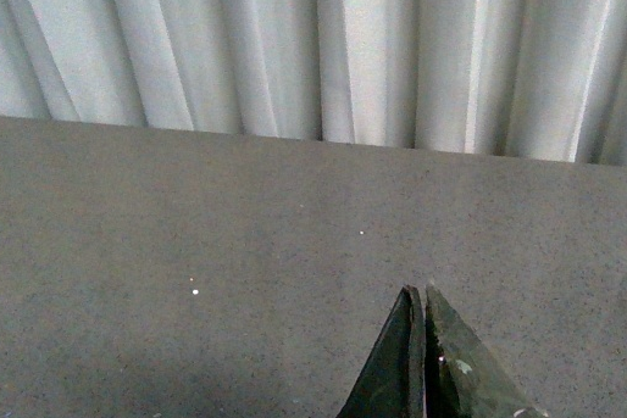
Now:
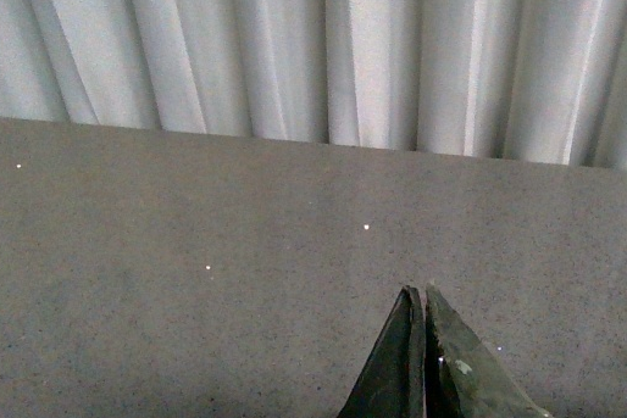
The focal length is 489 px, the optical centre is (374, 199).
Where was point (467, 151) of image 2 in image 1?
[468, 149]
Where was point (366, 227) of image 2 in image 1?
[361, 232]
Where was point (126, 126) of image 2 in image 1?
[109, 123]
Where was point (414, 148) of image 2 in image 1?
[412, 145]
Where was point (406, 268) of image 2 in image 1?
[405, 279]
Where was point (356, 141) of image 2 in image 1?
[351, 139]
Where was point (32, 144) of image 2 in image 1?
[11, 144]
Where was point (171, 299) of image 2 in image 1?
[152, 315]
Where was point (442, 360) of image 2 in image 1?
on the gripper
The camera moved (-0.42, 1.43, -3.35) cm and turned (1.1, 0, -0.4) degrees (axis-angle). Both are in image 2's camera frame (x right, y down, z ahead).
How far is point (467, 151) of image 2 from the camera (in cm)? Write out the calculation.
Same point in image 1: (468, 149)
Lens distortion: small
Corrected for the turn = (468, 149) rotated by (-1.1, 0, 0.4) degrees = (468, 159)
Shift in y = 159 - 151 = 8 px, too small to triangulate
Depth ≈ 72.2 cm
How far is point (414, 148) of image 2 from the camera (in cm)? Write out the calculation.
Same point in image 1: (412, 145)
Lens distortion: small
Corrected for the turn = (412, 145) rotated by (-1.1, 0, 0.4) degrees = (412, 155)
Shift in y = 155 - 148 = 7 px, too small to triangulate
Depth ≈ 75.0 cm
